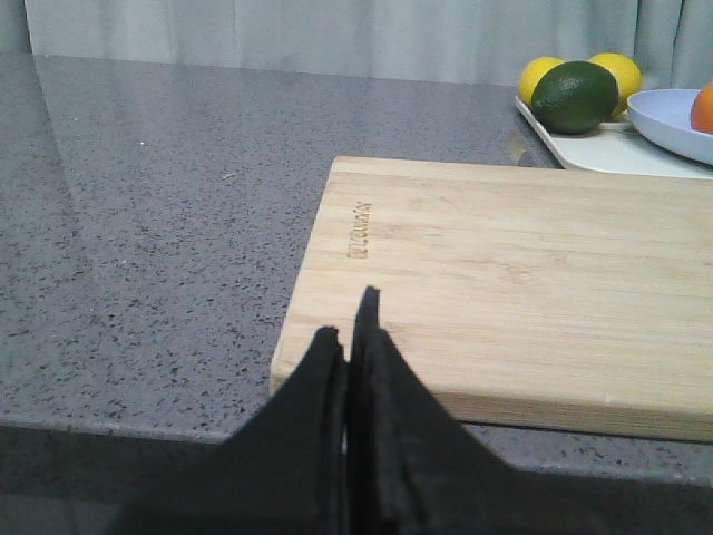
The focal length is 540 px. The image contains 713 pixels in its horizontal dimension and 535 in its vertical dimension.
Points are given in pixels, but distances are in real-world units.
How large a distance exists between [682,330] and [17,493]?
26.9 centimetres

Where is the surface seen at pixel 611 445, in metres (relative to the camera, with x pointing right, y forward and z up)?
(0.089, 0.193, -0.071)

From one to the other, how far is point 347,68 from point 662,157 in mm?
428

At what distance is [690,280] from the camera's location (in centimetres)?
26.7

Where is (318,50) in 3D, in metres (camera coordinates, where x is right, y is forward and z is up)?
(-0.054, 0.752, 0.263)

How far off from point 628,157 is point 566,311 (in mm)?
304

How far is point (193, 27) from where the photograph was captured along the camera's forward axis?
74.7 cm

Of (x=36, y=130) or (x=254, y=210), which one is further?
(x=36, y=130)

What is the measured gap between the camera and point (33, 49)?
2.558 feet

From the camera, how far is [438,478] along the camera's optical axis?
6.3cm

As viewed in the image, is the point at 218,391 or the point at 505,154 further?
the point at 505,154

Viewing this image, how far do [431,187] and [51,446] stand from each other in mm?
252

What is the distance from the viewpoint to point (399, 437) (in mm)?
72

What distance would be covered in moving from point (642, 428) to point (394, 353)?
13.9 cm

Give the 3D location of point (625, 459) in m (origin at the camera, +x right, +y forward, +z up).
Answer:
(0.091, 0.187, -0.074)

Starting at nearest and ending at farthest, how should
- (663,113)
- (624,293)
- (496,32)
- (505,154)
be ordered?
(624,293) < (505,154) < (663,113) < (496,32)

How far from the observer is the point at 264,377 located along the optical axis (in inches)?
8.51

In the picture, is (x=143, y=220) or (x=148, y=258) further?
(x=143, y=220)

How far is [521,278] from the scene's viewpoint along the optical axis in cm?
26.2

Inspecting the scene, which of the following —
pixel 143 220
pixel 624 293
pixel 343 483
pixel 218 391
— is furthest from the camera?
pixel 143 220

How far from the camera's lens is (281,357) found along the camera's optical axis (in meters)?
0.202

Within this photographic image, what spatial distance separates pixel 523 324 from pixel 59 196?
30.4 centimetres

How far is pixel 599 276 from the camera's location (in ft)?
0.876
